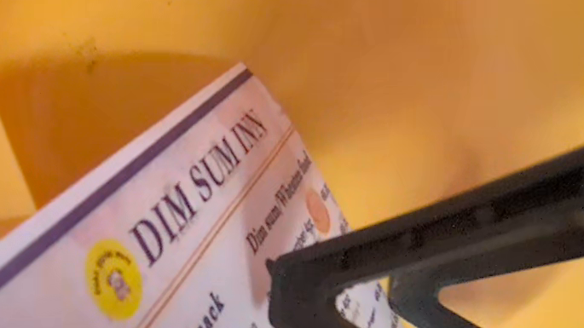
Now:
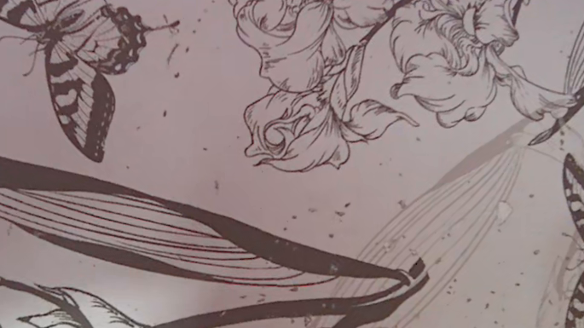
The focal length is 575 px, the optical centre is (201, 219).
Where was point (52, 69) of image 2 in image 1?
out of view
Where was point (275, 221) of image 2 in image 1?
out of view
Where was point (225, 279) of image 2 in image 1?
out of view
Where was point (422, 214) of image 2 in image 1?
out of view
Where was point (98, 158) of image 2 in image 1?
out of view
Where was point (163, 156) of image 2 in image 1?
out of view
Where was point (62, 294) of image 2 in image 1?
out of view
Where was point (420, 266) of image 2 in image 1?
out of view
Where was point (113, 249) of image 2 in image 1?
out of view
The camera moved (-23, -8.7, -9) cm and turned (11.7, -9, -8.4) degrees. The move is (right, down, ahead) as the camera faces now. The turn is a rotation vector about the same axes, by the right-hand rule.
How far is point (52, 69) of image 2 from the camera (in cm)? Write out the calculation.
Same point in image 1: out of view, so can't triangulate
Depth by eye: about 22.1 cm
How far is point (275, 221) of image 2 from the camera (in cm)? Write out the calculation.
Same point in image 1: out of view, so can't triangulate
Depth by eye: about 23.2 cm
